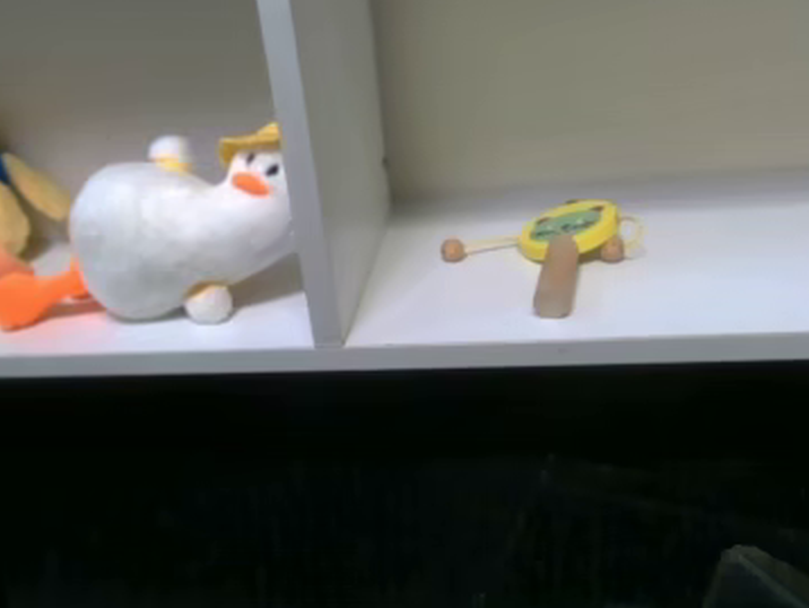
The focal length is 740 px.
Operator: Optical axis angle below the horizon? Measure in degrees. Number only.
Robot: 28
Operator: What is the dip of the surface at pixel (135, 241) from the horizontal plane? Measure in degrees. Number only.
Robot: 73
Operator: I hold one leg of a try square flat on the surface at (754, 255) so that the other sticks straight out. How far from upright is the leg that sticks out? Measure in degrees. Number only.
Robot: 0
